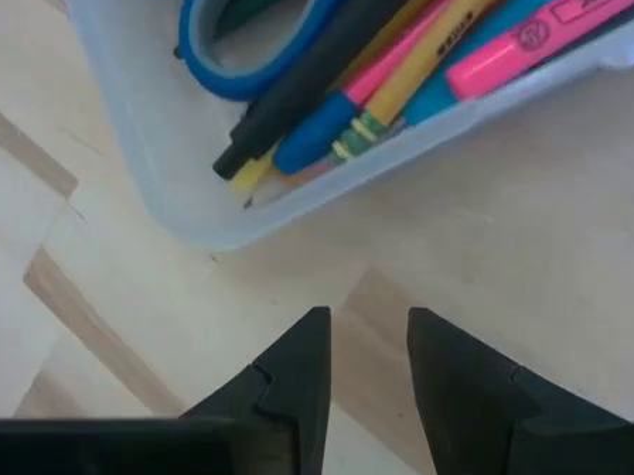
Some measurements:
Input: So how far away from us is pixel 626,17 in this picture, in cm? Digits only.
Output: 9.5
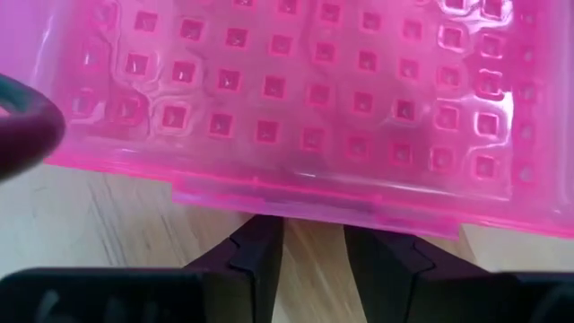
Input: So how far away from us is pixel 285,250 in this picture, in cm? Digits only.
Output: 11.2
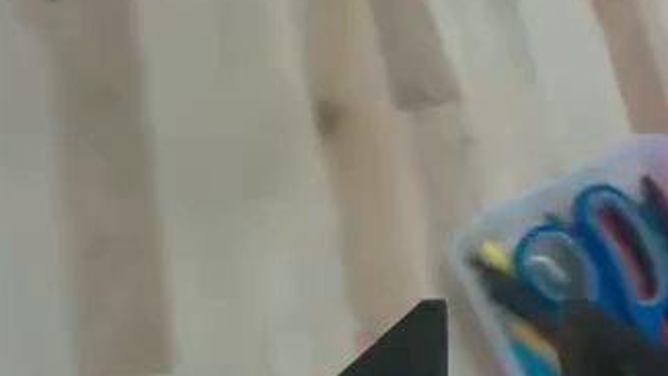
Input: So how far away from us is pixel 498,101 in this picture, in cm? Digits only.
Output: 37.2
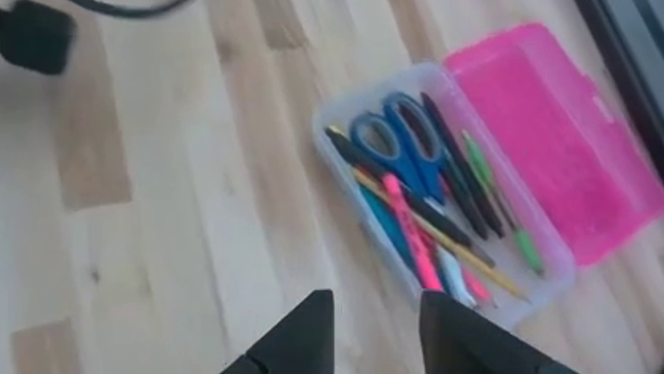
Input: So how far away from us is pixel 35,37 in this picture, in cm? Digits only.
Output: 34.7
